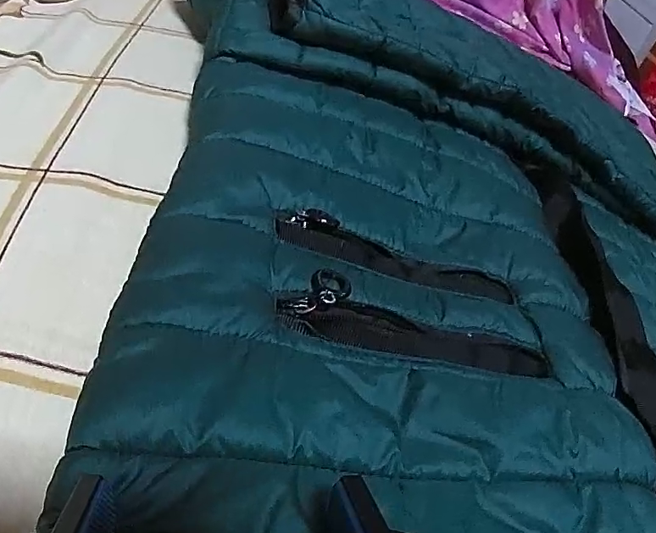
camera to point [308, 509] longer than camera to point [359, 358]? Return JSON. Answer: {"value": false}
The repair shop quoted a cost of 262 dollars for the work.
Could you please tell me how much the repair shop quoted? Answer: The repair shop quoted 262 dollars.
distance from camera to point [636, 508] in m? Roughly is fine. Return JSON. Answer: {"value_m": 0.15}
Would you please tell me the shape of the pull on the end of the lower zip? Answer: A round ring
How far into the scene is the dark green quilted puffer jacket seen at [393, 312], counting from the camera in m? Roughly is fine. Return JSON. Answer: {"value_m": 0.18}
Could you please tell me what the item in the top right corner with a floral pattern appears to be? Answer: Pink floral fabric
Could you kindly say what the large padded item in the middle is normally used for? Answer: Keeping a person warm
